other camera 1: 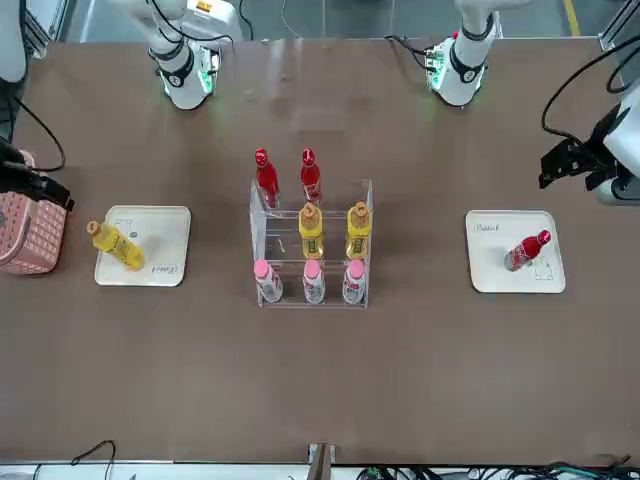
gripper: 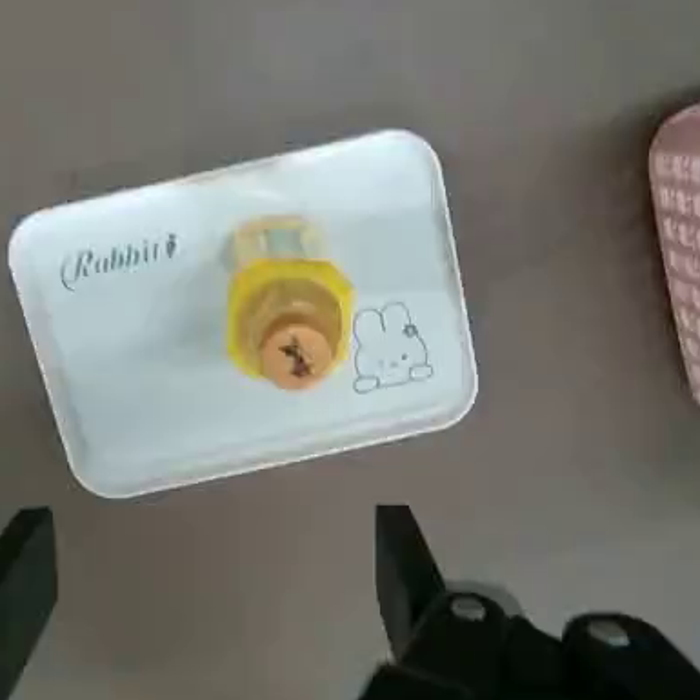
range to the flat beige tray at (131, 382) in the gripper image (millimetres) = 515
